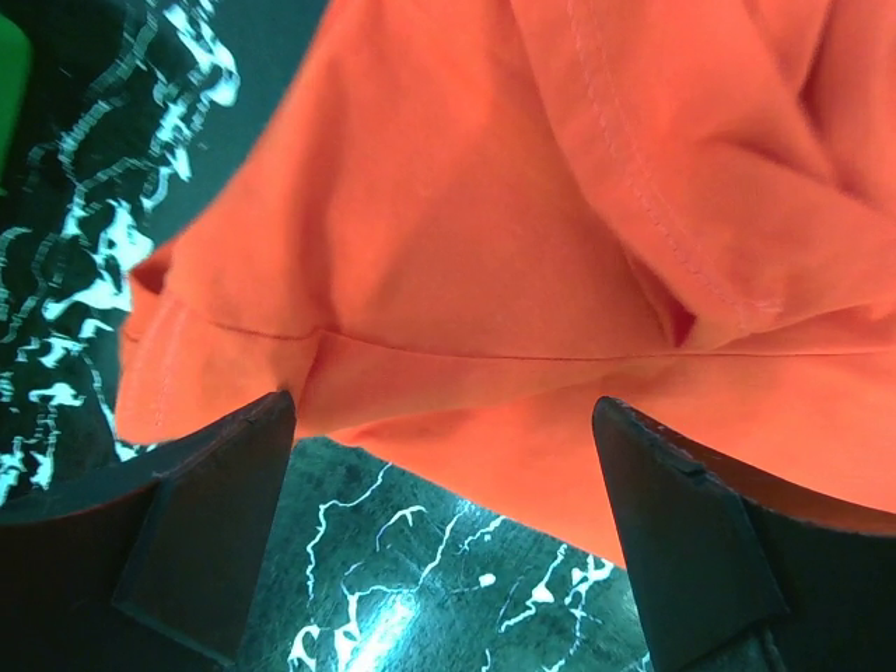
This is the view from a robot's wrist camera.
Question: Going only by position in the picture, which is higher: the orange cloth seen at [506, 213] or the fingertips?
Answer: The orange cloth seen at [506, 213] is higher in the picture.

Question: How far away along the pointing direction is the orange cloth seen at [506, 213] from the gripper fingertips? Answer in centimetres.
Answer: About 4 centimetres, forward only.

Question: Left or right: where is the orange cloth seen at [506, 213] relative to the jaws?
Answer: The answer is right.

